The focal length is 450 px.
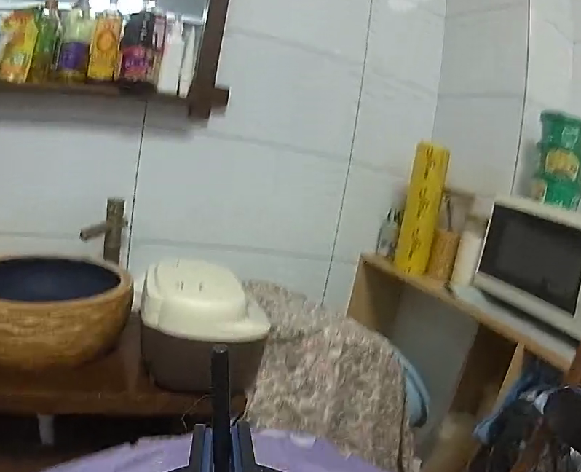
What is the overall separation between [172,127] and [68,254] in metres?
0.417

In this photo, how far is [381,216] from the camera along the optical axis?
54.58 inches

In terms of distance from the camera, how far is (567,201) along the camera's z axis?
3.037ft

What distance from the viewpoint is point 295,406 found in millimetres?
804

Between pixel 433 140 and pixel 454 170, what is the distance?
0.150m

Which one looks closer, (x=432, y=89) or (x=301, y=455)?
(x=301, y=455)

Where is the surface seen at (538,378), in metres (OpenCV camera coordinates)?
(0.528, 0.263, 0.797)

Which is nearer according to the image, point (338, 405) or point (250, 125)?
point (338, 405)

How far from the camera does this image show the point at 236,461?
90 mm

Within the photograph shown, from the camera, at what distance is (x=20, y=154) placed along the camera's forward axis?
3.083ft

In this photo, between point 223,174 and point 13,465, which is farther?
point 223,174

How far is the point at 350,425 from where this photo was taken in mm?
883

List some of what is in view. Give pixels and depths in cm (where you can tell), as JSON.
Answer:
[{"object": "wooden washstand", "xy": [16, 377], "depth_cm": 64.2}, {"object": "rice cooker", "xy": [199, 314], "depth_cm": 69.6}, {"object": "microwave", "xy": [549, 264], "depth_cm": 87.0}, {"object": "basin", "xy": [42, 304]}]

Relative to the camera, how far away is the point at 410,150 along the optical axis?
4.544 feet

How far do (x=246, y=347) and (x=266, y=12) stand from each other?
0.895 m

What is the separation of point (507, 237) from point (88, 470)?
98.9cm

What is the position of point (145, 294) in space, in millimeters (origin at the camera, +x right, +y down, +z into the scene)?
(-249, 98, 740)

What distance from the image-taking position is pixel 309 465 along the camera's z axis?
57.0 cm
